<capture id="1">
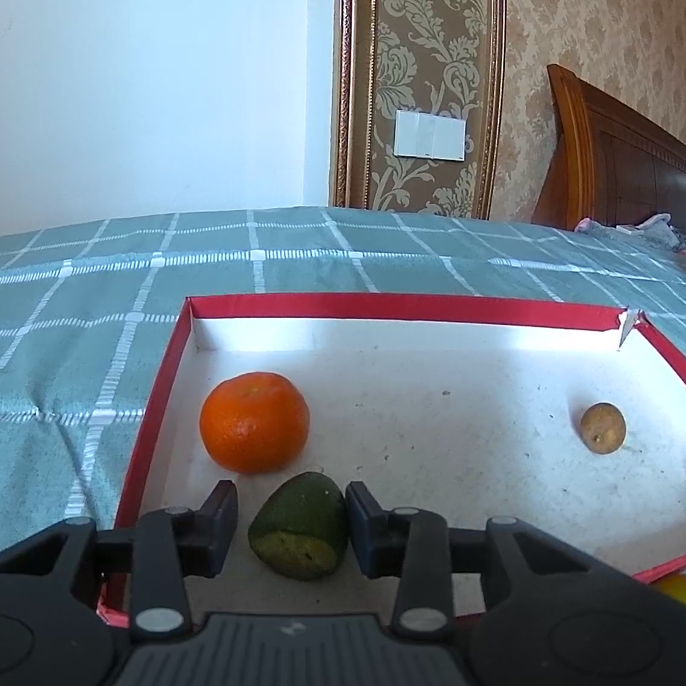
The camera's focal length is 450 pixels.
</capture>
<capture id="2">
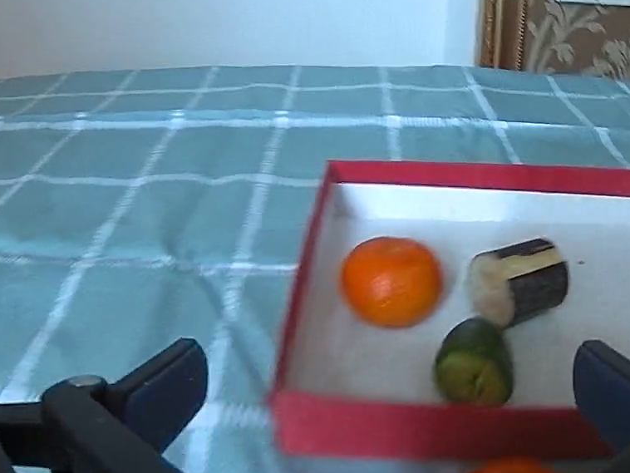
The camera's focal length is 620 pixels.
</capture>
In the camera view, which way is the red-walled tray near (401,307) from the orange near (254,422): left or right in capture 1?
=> right
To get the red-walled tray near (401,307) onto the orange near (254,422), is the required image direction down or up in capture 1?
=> down
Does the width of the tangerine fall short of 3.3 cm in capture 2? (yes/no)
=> no
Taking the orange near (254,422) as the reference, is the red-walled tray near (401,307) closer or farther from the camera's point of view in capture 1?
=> farther
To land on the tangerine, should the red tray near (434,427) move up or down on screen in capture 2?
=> up
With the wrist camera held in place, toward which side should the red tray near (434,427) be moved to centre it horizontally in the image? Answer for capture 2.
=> left
